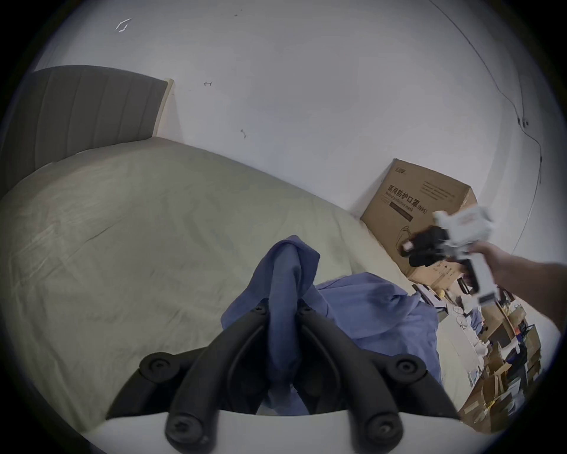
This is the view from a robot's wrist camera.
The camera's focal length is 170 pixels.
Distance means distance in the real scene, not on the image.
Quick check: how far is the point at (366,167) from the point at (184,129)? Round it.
roughly 115 cm

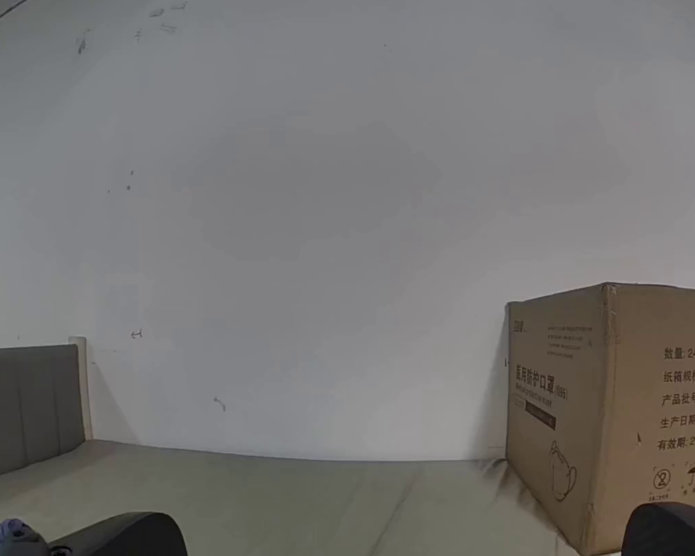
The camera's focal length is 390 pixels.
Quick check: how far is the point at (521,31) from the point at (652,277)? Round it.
roughly 107 cm

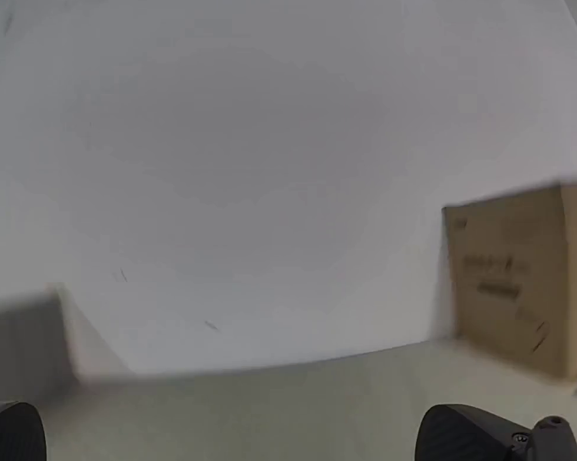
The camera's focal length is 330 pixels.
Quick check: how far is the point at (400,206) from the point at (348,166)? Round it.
roughly 25 cm

